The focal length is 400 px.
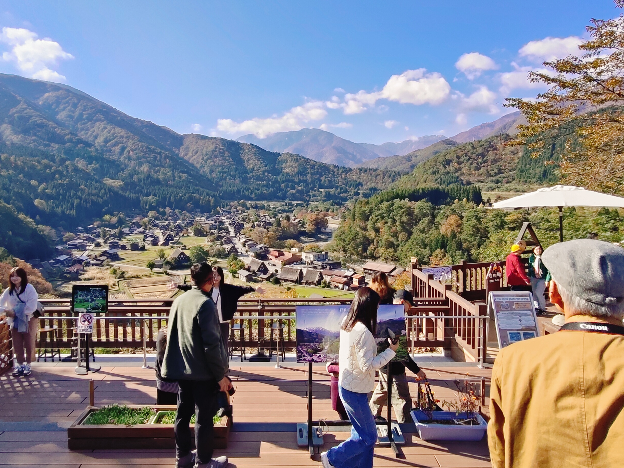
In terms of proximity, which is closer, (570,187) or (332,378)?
(332,378)

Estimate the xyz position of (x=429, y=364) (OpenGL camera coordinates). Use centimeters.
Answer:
(162, -181, -597)

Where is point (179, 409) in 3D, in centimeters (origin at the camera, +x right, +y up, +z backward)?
(-106, -138, -320)

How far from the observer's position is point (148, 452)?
3.56 m

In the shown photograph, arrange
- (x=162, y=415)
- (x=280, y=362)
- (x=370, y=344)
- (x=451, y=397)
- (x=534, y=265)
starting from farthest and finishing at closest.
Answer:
(x=534, y=265) > (x=280, y=362) > (x=451, y=397) > (x=162, y=415) > (x=370, y=344)

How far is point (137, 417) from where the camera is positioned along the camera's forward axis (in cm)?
374

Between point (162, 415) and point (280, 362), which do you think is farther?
point (280, 362)

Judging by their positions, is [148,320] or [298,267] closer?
[148,320]

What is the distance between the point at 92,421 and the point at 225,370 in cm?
161

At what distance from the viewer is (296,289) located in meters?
47.5

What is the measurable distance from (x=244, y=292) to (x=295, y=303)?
1797 mm

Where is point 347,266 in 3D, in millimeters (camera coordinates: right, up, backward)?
(5878, -5557, -71831)

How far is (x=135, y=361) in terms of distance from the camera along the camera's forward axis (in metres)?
5.88

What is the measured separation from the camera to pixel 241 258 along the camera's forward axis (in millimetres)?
76491

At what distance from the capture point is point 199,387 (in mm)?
3123

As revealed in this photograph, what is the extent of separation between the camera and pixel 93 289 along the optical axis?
5.40 meters

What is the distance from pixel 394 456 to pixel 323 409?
3.68 ft

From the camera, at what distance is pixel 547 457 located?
148cm

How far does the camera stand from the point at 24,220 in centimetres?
7388

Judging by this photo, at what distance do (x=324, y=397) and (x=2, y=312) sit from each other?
4.35 meters

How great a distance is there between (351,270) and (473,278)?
56.9 metres

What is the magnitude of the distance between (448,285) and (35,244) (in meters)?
80.8

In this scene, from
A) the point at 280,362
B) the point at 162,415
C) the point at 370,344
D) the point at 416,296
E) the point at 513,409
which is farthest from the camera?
the point at 416,296
